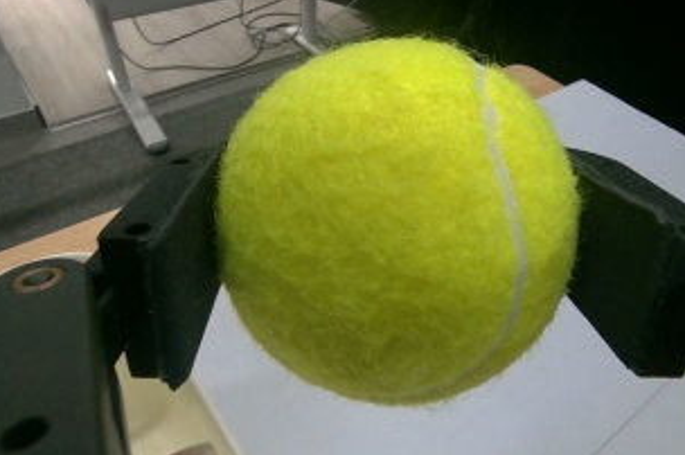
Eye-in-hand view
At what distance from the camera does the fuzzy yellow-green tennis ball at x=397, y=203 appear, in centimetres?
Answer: Approximately 7.7 centimetres.
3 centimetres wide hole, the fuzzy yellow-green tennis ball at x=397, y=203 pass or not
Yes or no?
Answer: No.
